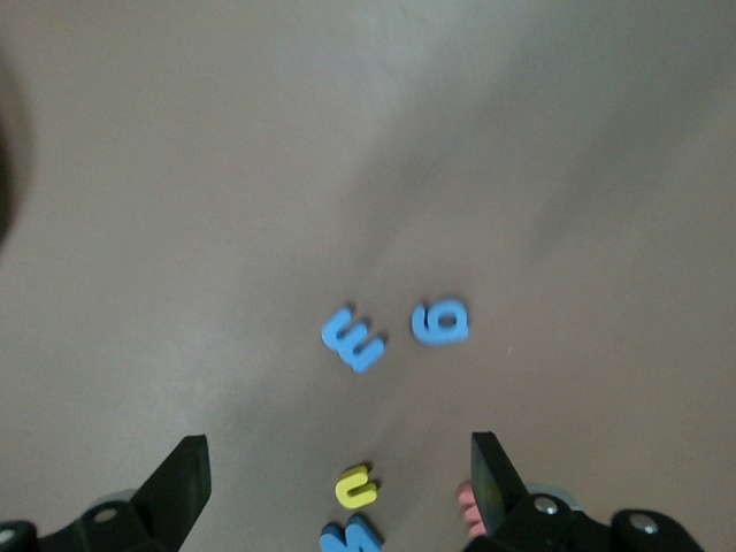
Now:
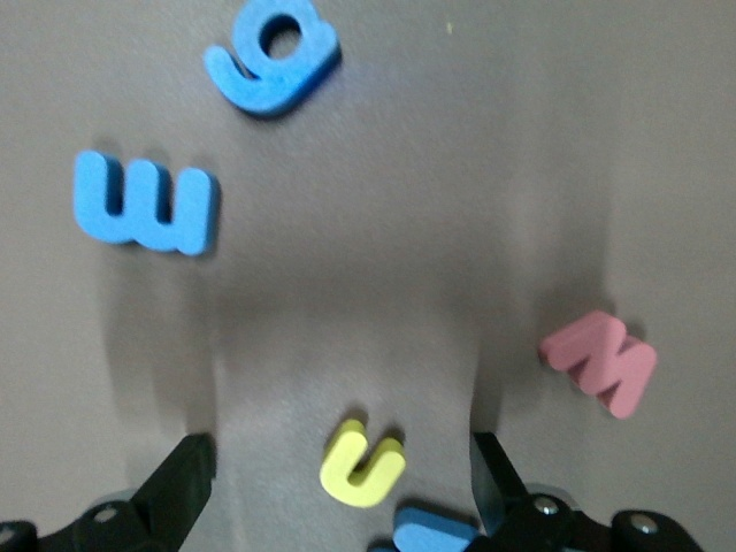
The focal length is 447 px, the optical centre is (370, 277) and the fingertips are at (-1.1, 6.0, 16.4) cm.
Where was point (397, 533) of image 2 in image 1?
[348, 526]
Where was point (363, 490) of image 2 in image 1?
[350, 500]
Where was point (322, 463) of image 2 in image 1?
[339, 480]
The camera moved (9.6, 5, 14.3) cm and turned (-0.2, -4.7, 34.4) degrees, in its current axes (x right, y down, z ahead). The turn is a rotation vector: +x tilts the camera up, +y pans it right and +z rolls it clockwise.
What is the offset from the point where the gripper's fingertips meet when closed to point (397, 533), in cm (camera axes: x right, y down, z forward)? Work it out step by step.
Same point in image 1: (348, 526)
Lens distortion: small
With the camera's turn undone = (348, 526) rotated by (0.2, 4.7, -34.4) degrees = (528, 485)
Disparity in x = 528 − 397 = 131 px
Pixels from centre = 528 − 370 = 158 px
Depth = (focal length × move right − pixels from centre × move ahead) / disparity = (447 × 9.6 − 158 × 14.3) / 131 = (4291.2 − 2259.4) / 131 = 2031.8 / 131 = 15.5 cm
Right of the camera = (x − centre x) × depth / focal length = (397 − 370) × 15.5 / 447 = 0.9 cm
Down from the camera = (y − centre y) × depth / focal length = (533 − 277) × 15.5 / 447 = 8.9 cm
From the fingertips = (right, down, depth) − fingertips = (0.9, 8.9, 15.5) − (-1.1, 6.0, 16.4) = (2.0, 2.9, -0.9) cm
If I closed now, would that point be between the fingertips? no
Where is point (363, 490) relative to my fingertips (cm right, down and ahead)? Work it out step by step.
Same point in image 1: (350, 500)
Lens distortion: small
With the camera's turn undone = (350, 500) rotated by (0.2, 4.7, -34.4) degrees = (515, 462)
Disparity in x = 515 − 363 = 152 px
Pixels from centre = 515 − 370 = 145 px
Depth = (focal length × move right − pixels from centre × move ahead) / disparity = (447 × 9.6 − 145 × 14.3) / 152 = (4291.2 − 2073.5) / 152 = 2217.7 / 152 = 14.6 cm
Right of the camera = (x − centre x) × depth / focal length = (363 − 370) × 14.6 / 447 = -0.2 cm
Down from the camera = (y − centre y) × depth / focal length = (490 − 277) × 14.6 / 447 = 7.0 cm
From the fingertips = (right, down, depth) − fingertips = (-0.2, 7.0, 14.6) − (-1.1, 6.0, 16.4) = (0.9, 1.0, -1.8) cm
If I closed now, would that point be between the fingertips? yes
